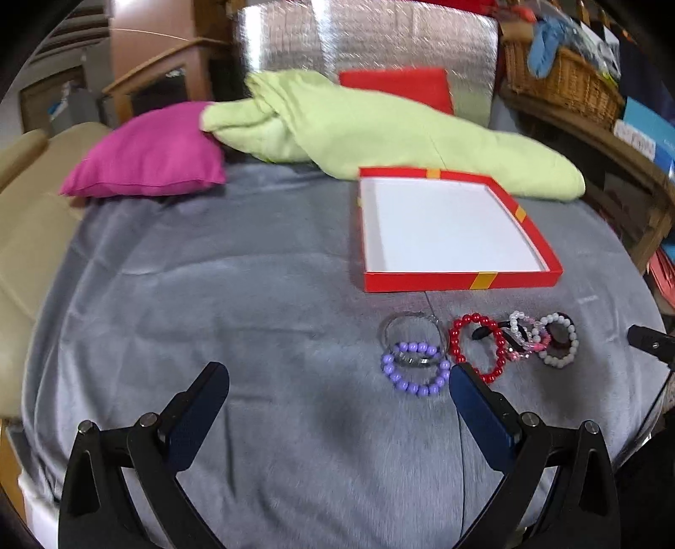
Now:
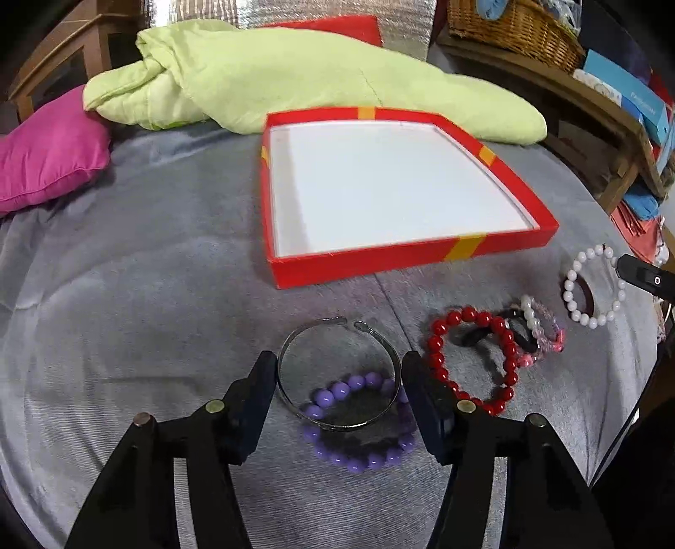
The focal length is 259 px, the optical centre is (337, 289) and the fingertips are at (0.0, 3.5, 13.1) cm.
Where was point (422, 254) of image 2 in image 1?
[456, 281]
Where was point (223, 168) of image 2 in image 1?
[326, 206]
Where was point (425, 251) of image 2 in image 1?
[458, 279]
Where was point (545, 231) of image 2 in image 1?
[551, 274]
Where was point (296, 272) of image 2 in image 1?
[378, 283]
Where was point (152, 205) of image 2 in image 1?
[271, 222]
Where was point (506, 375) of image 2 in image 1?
[498, 359]
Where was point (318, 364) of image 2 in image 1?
[388, 335]
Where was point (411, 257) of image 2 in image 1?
[448, 283]
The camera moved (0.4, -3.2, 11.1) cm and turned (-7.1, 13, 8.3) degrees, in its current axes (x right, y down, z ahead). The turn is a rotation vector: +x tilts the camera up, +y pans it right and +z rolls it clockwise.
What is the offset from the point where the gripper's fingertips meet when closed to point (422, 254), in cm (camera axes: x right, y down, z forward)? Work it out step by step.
In image 1: (456, 281)
Lens distortion: too large to triangulate
Depth by eye: about 16.7 cm
Right of the camera: about 5.8 cm
Down from the camera: about -2.3 cm
From the fingertips = (right, down, depth) - fingertips = (5.8, -2.3, 16.7) - (0.0, 3.5, 13.1) = (5.8, -5.8, 3.6) cm
Would the fingertips close on that exact spot? no
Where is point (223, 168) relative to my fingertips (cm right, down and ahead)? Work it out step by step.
In image 1: (326, 206)
Lens distortion: too large to triangulate
Depth by eye: about 25.5 cm
Right of the camera: about -13.1 cm
Down from the camera: about -13.9 cm
From the fingertips = (right, down, depth) - fingertips = (-13.1, -13.9, 25.5) - (0.0, 3.5, 13.1) = (-13.1, -17.4, 12.4) cm
Would the fingertips close on that exact spot? no
